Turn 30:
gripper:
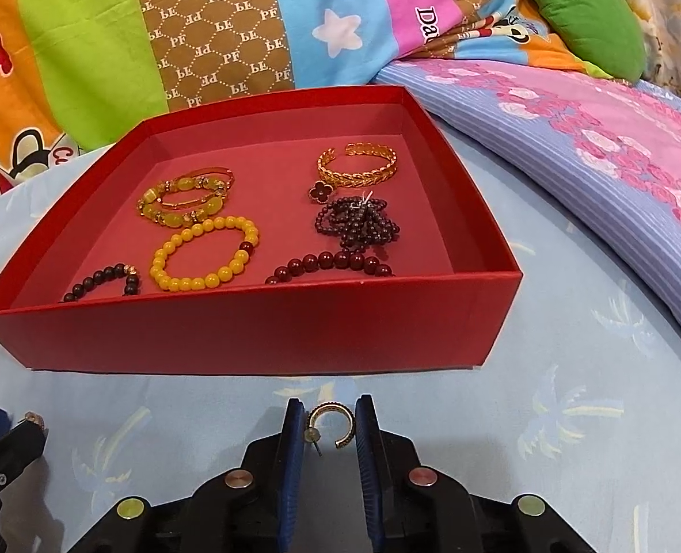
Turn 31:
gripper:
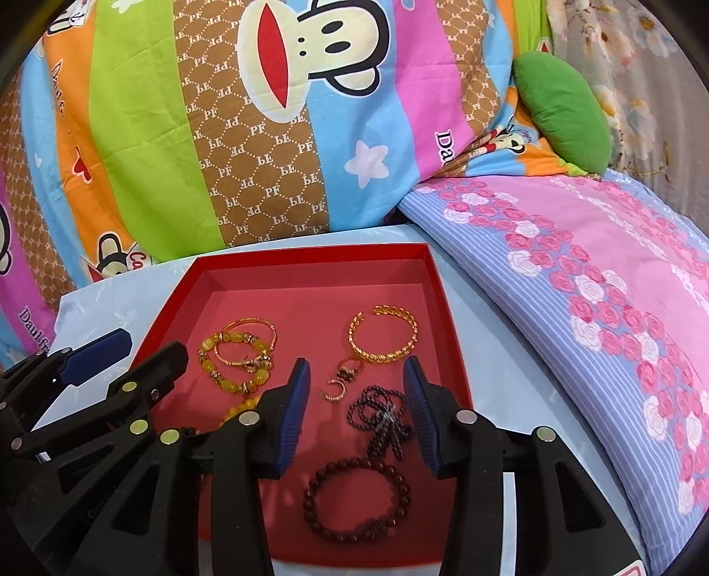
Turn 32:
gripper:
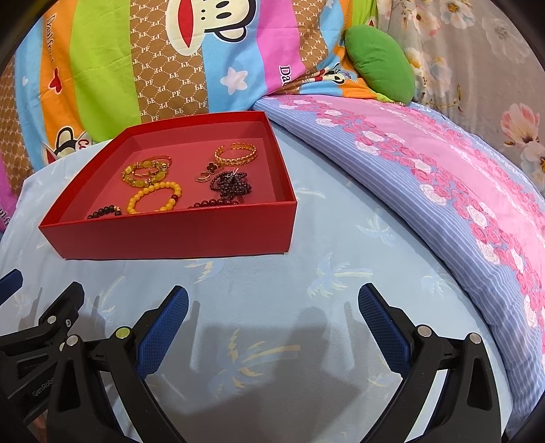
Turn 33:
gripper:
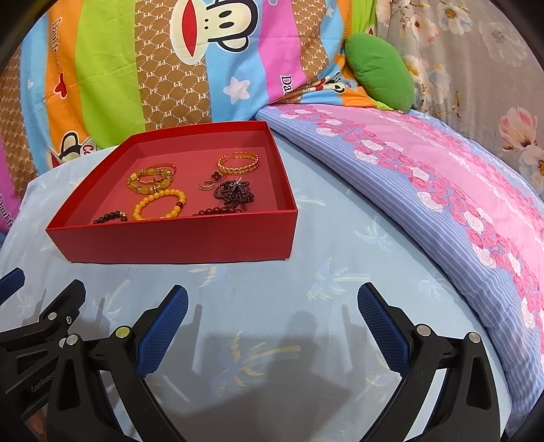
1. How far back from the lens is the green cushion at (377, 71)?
50.7 centimeters
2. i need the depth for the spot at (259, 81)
38.0 centimeters
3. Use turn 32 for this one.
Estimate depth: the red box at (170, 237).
13.4 centimeters
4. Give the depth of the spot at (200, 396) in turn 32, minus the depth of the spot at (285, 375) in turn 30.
-4.6 centimeters
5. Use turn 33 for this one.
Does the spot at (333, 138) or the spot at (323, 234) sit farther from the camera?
the spot at (333, 138)
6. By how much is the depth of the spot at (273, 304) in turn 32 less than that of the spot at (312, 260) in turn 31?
12.4 centimeters
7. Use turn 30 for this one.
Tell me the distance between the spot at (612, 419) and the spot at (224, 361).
15.9 centimeters
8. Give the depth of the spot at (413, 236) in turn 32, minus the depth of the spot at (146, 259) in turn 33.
3.2 centimeters
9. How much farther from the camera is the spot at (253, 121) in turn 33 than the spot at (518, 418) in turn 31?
14.5 centimeters
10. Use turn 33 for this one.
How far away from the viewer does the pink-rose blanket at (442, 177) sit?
24.5 centimeters
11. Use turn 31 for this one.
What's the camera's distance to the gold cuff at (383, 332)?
23.1 centimeters
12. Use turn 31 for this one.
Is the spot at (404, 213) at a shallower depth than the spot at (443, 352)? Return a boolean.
false
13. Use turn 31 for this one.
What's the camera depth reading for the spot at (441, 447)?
6.9 centimeters
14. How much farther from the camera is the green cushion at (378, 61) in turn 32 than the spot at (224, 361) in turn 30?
35.3 centimeters
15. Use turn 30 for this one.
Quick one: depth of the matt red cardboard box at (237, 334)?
11.3 centimeters
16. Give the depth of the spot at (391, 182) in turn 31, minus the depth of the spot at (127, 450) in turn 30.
22.5 centimeters
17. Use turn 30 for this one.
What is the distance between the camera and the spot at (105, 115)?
31.5 centimeters
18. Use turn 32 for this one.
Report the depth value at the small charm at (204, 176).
23.9 centimeters
